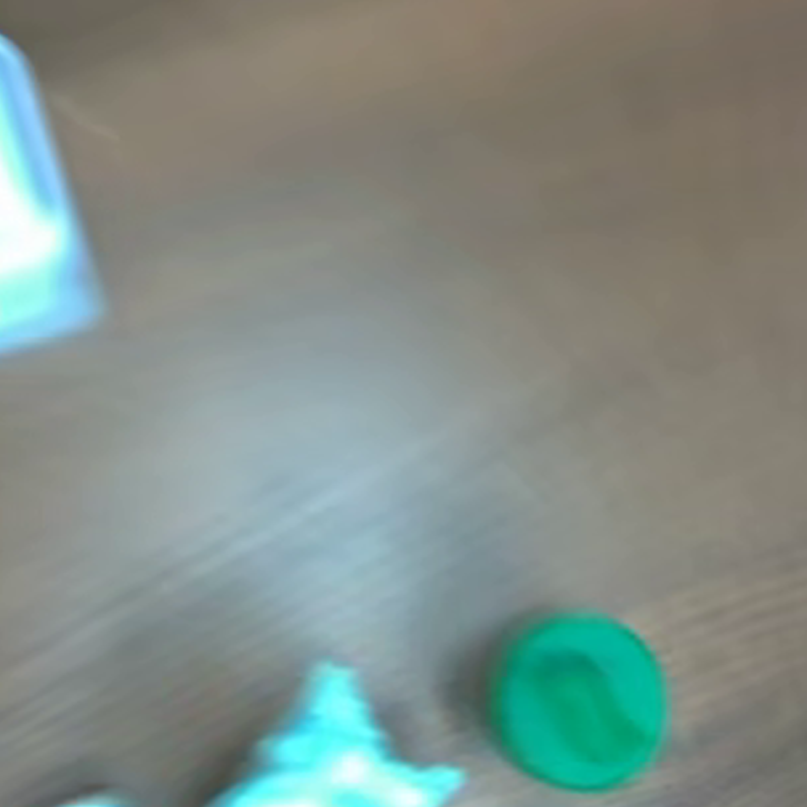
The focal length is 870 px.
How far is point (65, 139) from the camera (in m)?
0.454
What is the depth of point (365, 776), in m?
0.358
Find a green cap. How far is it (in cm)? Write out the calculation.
Pixel: (577, 678)
Edge pixels: (578, 614), (578, 789)
Span in the image = 789 - 614 = 175 px
Actual span ≈ 6.6 cm
Distance from the camera = focal length * actual span / span in the image = 870 * 6.6 / 175 = 32.8 cm
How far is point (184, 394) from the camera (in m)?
0.429
